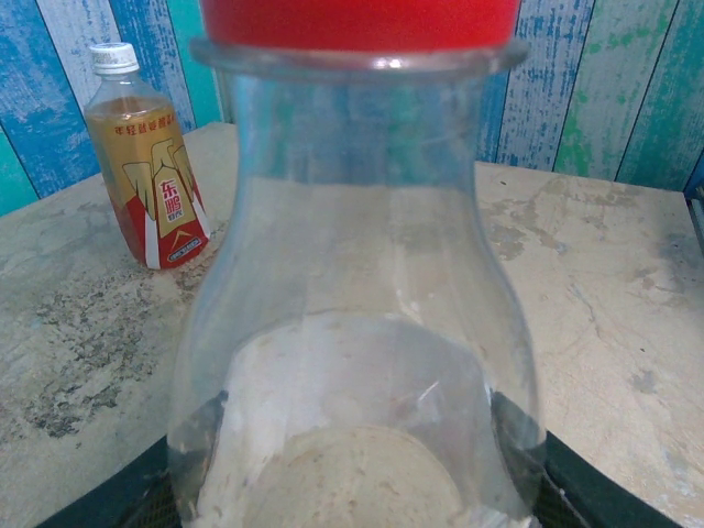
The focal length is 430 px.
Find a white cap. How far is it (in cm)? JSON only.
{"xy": [113, 57], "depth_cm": 31.0}
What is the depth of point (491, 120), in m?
0.611
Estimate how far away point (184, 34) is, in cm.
67.4
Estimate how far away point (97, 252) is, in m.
0.423
